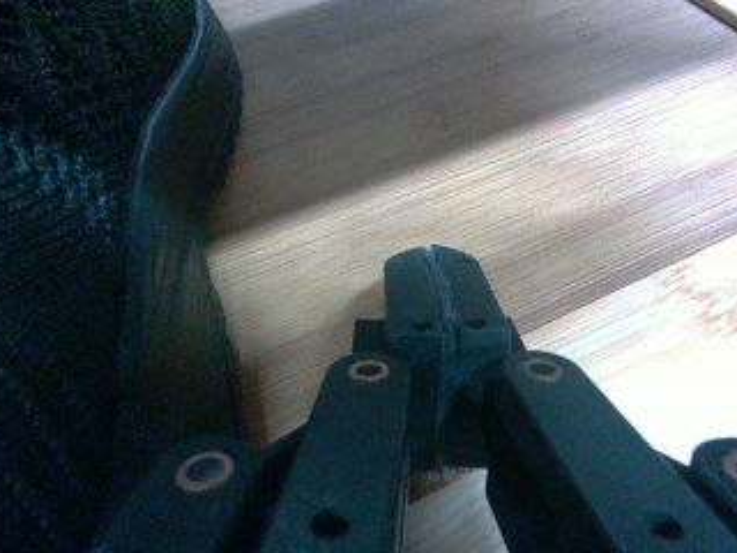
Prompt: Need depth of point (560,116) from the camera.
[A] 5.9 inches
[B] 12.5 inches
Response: A

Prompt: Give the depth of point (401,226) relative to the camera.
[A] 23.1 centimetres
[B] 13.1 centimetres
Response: B

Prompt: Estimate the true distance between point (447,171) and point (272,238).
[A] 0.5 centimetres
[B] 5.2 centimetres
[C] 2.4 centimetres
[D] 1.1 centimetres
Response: B

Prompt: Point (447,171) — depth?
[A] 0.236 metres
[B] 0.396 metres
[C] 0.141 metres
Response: C

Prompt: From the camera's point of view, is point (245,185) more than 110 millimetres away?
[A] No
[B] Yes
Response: B

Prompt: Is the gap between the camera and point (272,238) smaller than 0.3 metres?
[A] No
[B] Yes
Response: B

